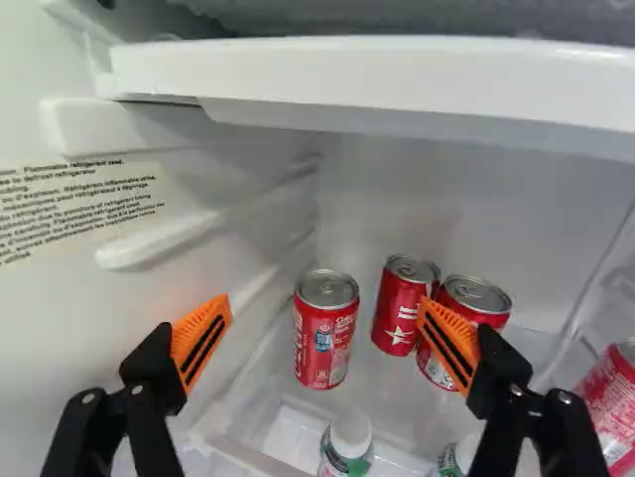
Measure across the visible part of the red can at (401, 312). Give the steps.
Real size ≈ 10.8 cm
Endpoints: (391, 354), (416, 256)
Size in pixels = sqrt((416 - 391)^2 + (354 - 256)^2) = 101 px
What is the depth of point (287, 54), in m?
0.063
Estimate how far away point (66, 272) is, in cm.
9.3
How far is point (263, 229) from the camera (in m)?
0.230
